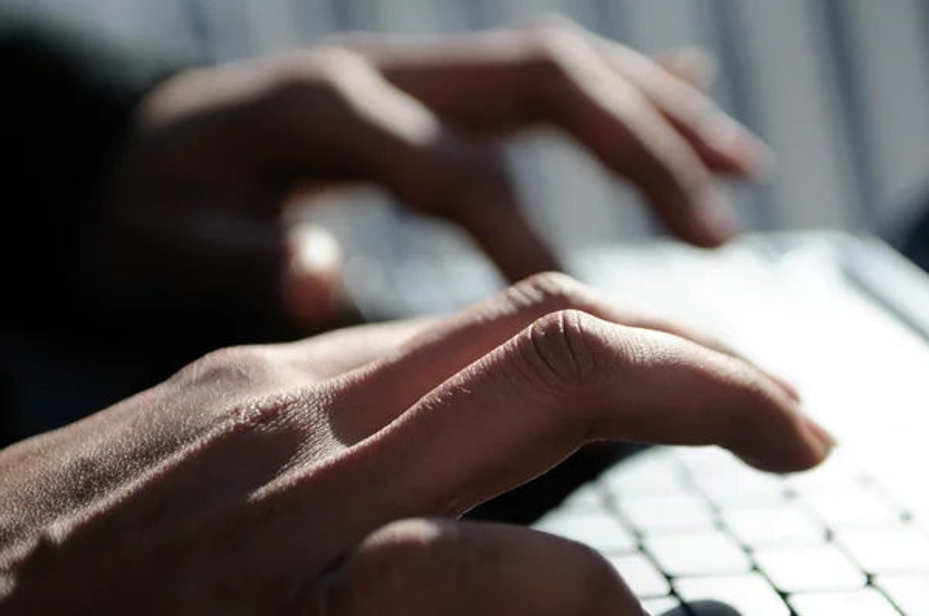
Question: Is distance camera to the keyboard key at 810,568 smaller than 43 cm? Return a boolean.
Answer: true

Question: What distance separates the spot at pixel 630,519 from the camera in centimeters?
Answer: 24.7

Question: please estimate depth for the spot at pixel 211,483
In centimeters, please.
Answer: 22.1

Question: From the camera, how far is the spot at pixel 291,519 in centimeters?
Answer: 21.0

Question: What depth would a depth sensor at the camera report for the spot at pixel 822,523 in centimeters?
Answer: 23.7

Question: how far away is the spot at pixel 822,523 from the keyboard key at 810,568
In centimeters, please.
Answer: 1.7

